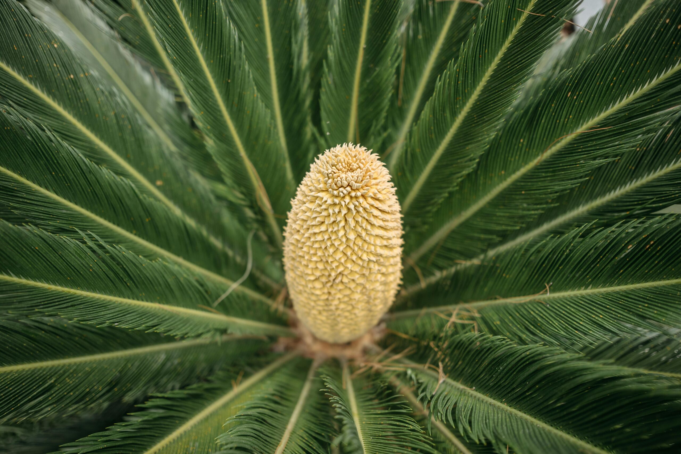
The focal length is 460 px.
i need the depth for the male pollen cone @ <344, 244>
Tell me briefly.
The male pollen cone @ <344, 244> appears at a camera distance of 24.1 inches.
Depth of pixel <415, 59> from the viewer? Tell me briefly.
Along the camera's viewing axis, pixel <415, 59> is 30.0 inches out.
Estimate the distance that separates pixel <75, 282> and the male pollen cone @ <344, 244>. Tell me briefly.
A string stretched from pixel <75, 282> to the male pollen cone @ <344, 244> would measure 13.6 inches.
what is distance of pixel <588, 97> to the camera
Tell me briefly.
The estimated depth of pixel <588, 97> from the camera is 24.2 inches.
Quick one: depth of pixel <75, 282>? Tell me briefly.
Pixel <75, 282> has a depth from the camera of 22.9 inches.
